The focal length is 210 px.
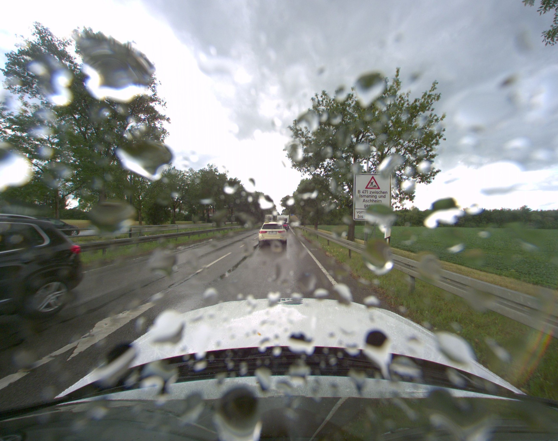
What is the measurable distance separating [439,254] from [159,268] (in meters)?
19.0

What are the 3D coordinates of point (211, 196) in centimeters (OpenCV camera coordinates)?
(-1426, -452, 4188)

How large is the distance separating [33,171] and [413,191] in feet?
116

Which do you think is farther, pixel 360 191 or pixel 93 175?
pixel 93 175

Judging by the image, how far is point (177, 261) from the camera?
8.01 meters

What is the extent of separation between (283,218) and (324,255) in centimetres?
3096

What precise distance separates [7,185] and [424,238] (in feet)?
156

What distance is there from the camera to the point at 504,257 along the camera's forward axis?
15.5 metres

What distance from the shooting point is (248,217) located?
6597 cm

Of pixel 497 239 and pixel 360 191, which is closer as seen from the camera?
pixel 360 191

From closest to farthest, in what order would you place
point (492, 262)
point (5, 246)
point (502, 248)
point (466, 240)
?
point (5, 246) → point (492, 262) → point (502, 248) → point (466, 240)

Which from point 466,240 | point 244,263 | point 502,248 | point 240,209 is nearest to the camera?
point 244,263

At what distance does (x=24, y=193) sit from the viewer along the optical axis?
18061 millimetres

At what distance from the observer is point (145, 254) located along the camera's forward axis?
32.9 ft

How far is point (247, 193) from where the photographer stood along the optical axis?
59535 millimetres

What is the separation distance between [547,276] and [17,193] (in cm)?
3693

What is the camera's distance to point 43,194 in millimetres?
18891

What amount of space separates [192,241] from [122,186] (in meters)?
25.8

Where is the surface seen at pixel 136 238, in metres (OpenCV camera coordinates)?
(-7.26, 0.94, 10.34)

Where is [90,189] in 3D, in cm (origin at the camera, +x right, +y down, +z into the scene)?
(-2475, -379, 2681)

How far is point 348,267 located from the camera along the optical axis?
6345mm

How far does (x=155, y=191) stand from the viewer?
42249 mm

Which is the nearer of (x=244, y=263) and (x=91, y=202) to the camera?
(x=244, y=263)
